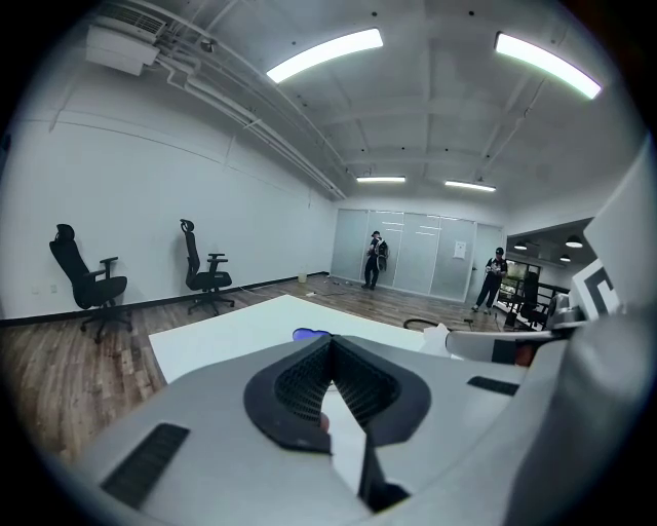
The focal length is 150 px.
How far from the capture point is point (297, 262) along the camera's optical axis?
3834mm

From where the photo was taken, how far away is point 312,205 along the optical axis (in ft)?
13.450

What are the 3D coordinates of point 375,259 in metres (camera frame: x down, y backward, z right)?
(-0.058, -3.997, 1.219)

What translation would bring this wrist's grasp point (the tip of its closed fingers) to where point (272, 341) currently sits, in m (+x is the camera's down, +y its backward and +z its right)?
(0.163, -0.268, -0.161)

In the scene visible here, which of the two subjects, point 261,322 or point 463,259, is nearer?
point 261,322

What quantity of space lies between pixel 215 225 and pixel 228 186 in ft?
2.158

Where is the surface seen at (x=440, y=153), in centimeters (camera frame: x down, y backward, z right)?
(-255.2, -273.8, 263.5)

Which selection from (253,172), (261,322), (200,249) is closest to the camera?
(261,322)

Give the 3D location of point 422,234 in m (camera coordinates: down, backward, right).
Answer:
(-0.756, -3.940, 2.621)

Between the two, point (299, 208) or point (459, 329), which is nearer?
point (459, 329)

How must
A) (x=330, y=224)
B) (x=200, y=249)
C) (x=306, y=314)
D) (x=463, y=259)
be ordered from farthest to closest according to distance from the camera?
1. (x=330, y=224)
2. (x=463, y=259)
3. (x=200, y=249)
4. (x=306, y=314)

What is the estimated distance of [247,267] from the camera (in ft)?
8.642

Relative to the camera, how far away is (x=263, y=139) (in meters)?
2.048

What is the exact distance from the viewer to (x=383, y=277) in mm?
4417

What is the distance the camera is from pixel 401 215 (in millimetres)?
4187

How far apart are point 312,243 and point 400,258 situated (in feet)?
8.381

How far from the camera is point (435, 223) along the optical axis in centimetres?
377.9

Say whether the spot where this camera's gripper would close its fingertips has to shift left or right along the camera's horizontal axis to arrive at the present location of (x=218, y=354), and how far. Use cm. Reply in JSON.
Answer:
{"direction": "left", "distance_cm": 26.2}

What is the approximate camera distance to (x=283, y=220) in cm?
325.3

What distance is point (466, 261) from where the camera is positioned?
341.3 cm

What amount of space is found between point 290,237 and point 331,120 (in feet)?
8.875

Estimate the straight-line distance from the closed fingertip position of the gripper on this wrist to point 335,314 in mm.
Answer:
510

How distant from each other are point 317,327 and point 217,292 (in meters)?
1.930

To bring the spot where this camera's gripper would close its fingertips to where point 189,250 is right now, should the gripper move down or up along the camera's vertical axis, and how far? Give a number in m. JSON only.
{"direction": "up", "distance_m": 0.184}

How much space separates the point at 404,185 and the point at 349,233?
2285 mm

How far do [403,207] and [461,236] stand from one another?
72.47 inches

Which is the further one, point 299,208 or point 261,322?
point 299,208
